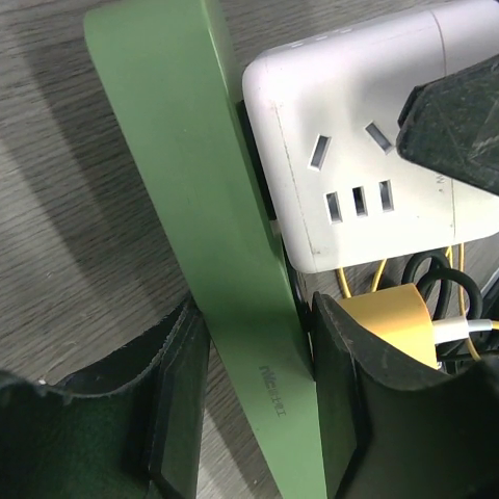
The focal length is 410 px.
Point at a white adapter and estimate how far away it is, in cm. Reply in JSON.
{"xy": [326, 94], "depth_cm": 9.2}
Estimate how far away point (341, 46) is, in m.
0.090
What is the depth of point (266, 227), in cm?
11.2
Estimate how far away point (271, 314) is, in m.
0.123
